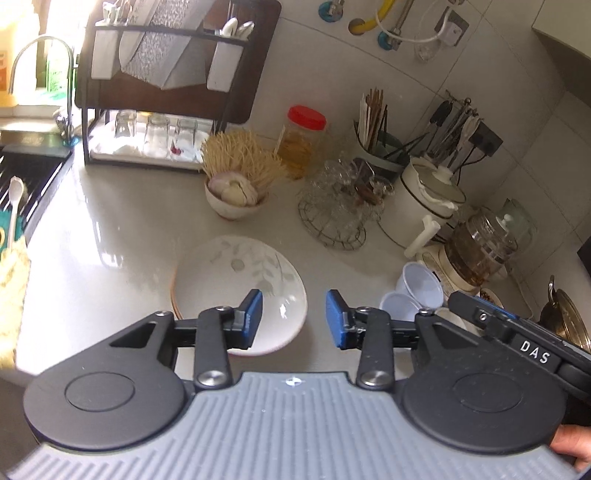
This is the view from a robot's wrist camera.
the spot at column 342, row 54 distance from viewpoint: 0.54 meters.
the leaf-patterned plate at pixel column 240, row 281 depth: 0.40 meters.
distance camera to the bench at pixel column 111, row 259: 0.35 meters.
